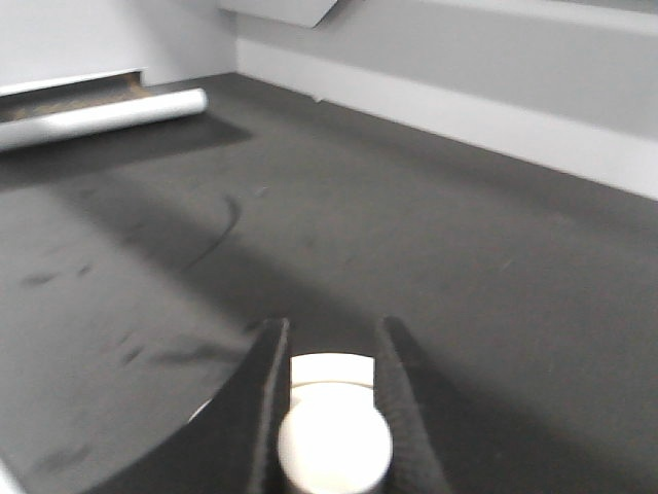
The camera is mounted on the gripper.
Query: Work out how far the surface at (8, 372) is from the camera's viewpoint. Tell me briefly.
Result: Roughly 357 millimetres.
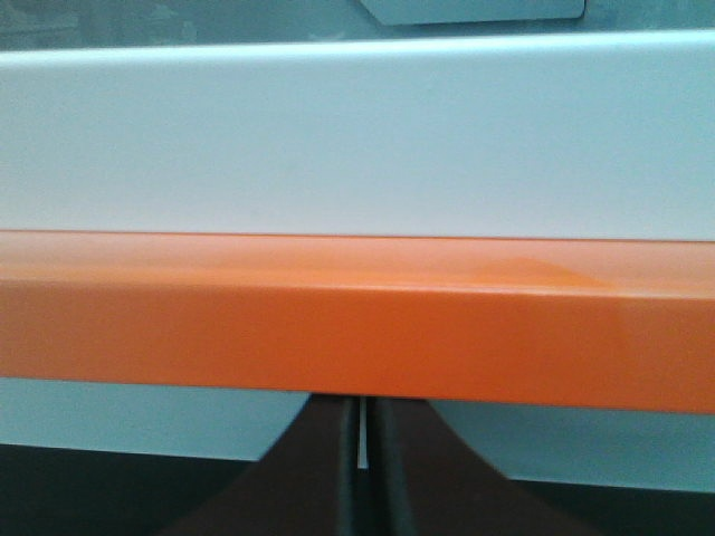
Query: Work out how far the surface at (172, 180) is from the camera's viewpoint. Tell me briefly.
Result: Roughly 119 millimetres.
